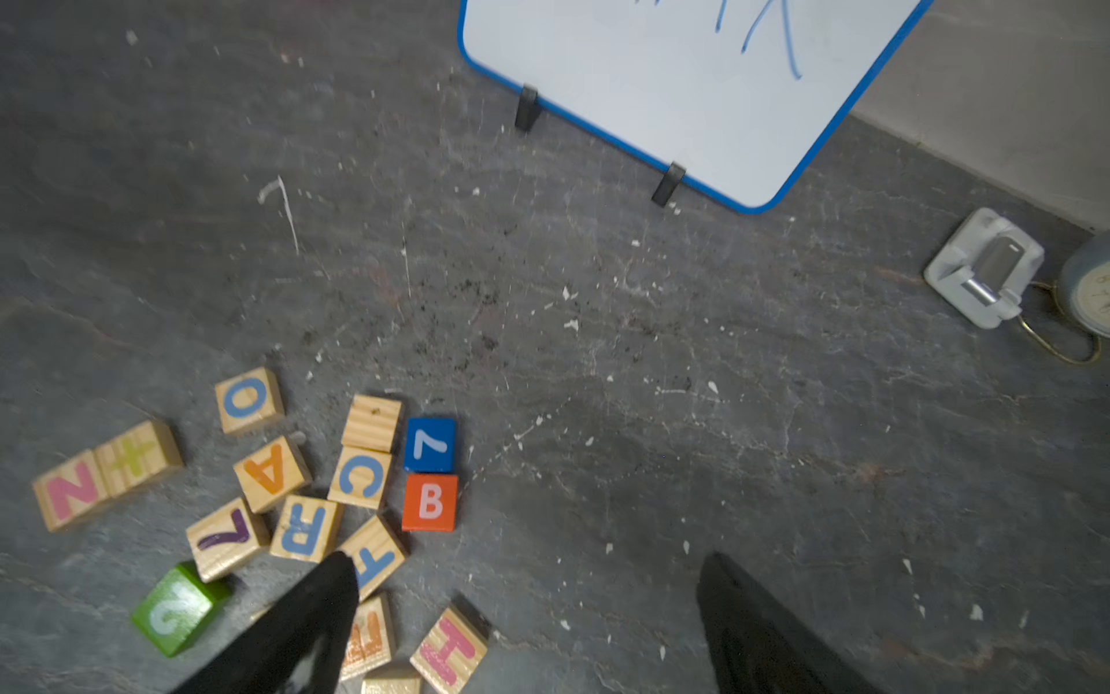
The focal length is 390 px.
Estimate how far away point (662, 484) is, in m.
0.260
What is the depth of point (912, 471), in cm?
28.0
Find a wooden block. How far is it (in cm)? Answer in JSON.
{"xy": [248, 396], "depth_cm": 23.9}
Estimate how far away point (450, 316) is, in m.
0.284
